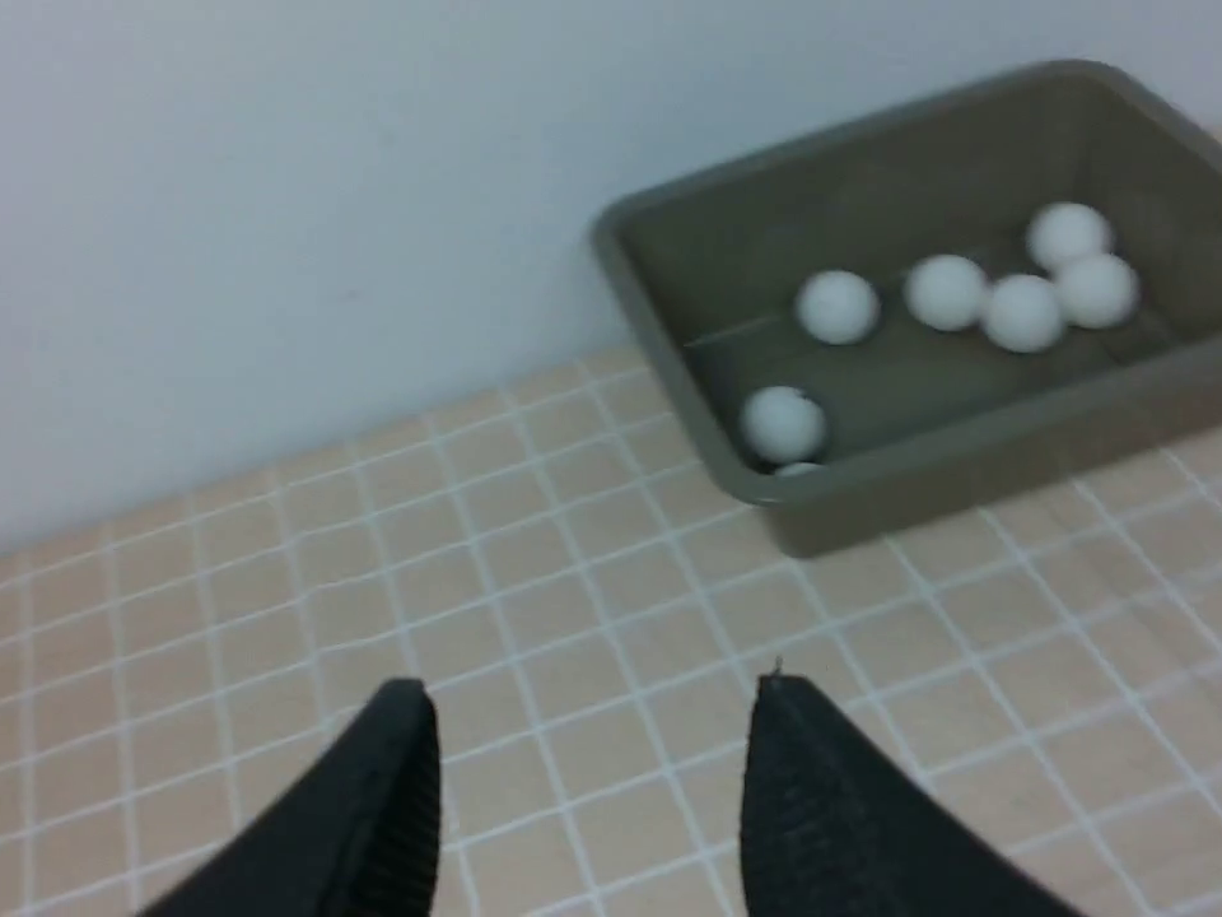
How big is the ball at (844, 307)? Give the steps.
Real size ≈ 4.4 cm
Opposite edges: (796, 307), (878, 307)
Size in the image = 878 - 796 = 82 px
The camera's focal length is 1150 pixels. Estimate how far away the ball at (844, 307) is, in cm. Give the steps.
Depth = focal length * real size / size in the image = 1150 * 4.4 / 82 = 61.7 cm
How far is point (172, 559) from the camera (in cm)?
62.4
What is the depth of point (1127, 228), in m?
0.622
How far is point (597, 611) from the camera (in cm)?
55.6
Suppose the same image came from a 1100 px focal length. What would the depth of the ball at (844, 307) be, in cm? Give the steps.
Depth = focal length * real size / size in the image = 1100 * 4.4 / 82 = 59.0 cm
